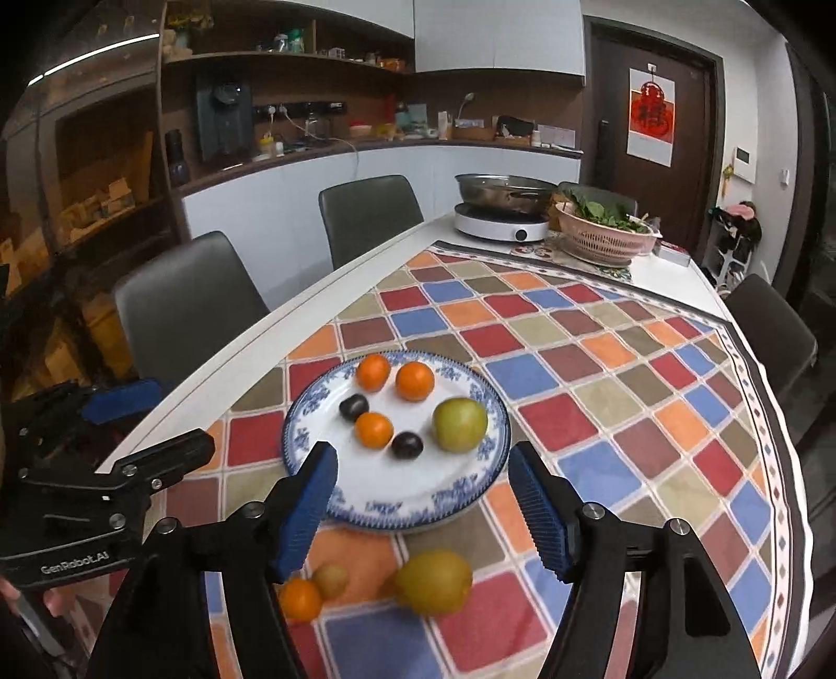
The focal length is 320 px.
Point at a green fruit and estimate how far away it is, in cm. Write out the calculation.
Location: (460, 420)
Edges: (460, 397), (460, 452)
Apparent size = 452 - 397 = 55 px
Real size: about 4.8 cm
Depth = focal length * real size / apparent size = 320 * 4.8 / 55 = 27.9 cm
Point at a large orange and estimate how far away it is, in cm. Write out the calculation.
Location: (413, 380)
Edges: (415, 361), (415, 401)
Apparent size = 401 - 361 = 40 px
Real size: about 4.0 cm
Depth = focal length * real size / apparent size = 320 * 4.0 / 40 = 32.0 cm
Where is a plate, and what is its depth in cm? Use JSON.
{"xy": [381, 491], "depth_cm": 25.3}
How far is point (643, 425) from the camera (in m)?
0.294
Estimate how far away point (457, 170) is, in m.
1.715
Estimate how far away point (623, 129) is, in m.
1.400
